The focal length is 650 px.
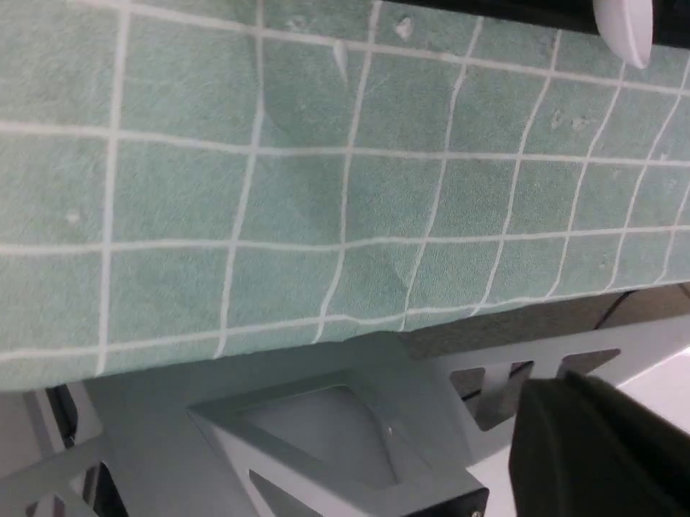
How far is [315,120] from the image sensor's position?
0.251 m

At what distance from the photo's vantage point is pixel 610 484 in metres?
0.087

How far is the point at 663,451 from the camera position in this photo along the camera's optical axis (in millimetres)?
87

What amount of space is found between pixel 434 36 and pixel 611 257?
0.626 ft

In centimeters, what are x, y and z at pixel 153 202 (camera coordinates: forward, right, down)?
(23.0, -6.9, -2.0)

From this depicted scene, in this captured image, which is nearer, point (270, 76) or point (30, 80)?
point (30, 80)

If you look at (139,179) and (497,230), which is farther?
(497,230)

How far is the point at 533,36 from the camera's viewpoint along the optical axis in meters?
0.290

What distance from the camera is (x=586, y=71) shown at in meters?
0.314

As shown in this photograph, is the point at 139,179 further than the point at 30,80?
Yes

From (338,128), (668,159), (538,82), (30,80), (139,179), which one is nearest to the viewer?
(30,80)

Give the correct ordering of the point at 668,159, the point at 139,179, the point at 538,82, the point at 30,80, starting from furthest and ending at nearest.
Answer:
the point at 668,159 → the point at 538,82 → the point at 139,179 → the point at 30,80

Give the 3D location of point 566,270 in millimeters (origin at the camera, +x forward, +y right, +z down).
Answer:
(369, 122, 7)

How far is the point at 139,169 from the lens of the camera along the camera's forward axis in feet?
0.730

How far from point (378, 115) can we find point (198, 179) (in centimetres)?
7.9

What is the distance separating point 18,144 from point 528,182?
23.0 cm

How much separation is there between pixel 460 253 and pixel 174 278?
0.143 meters

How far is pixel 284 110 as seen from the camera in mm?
242

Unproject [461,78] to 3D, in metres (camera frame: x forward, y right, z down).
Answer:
(0.279, 0.049, -0.076)

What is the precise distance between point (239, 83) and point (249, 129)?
0.017m

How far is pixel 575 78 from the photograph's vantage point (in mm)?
313

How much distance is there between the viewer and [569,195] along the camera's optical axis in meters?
0.346

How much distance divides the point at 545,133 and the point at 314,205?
12.6 cm
